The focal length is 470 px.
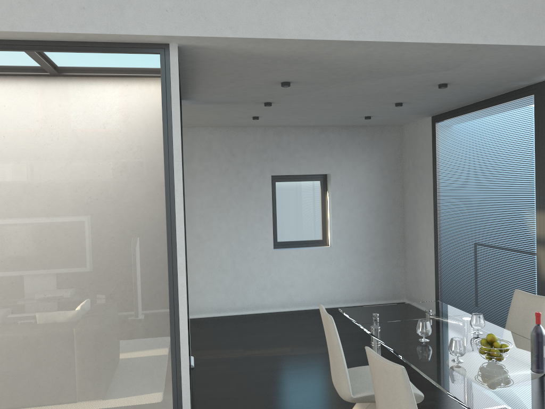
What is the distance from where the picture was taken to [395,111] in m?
5.82

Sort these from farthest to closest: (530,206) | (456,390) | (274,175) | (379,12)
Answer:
1. (274,175)
2. (530,206)
3. (379,12)
4. (456,390)

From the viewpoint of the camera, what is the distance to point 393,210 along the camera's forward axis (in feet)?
23.7

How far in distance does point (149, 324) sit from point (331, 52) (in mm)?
2160

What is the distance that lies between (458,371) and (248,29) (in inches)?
91.4

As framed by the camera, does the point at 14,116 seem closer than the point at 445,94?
Yes

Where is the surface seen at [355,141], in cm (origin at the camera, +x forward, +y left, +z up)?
(708, -125, 95)

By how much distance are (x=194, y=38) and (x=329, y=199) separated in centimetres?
459

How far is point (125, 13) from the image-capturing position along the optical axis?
8.99ft

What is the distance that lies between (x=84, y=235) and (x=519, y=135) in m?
4.12

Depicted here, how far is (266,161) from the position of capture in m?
6.85

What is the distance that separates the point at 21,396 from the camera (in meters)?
2.83

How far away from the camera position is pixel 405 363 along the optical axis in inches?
186

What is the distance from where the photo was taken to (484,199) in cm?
528

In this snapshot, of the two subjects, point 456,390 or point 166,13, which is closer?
point 456,390

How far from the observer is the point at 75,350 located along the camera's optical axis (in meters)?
2.88

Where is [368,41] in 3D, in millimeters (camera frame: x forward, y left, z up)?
(3010, -609, 1040)

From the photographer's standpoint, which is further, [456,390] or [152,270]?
[152,270]

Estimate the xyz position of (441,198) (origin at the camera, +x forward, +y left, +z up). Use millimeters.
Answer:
(6175, -2211, 73)

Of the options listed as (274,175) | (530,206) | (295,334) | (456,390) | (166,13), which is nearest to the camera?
(456,390)

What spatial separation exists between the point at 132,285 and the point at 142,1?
1.70m

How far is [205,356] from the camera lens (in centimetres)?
513

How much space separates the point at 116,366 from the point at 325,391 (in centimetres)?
197
